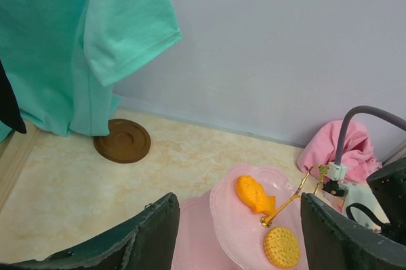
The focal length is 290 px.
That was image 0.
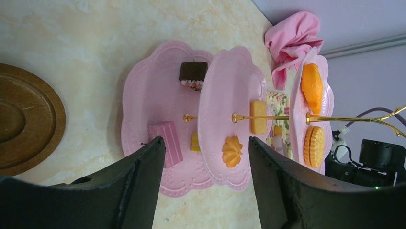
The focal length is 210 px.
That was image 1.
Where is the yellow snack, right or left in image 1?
Right.
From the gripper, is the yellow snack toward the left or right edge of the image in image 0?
Right.
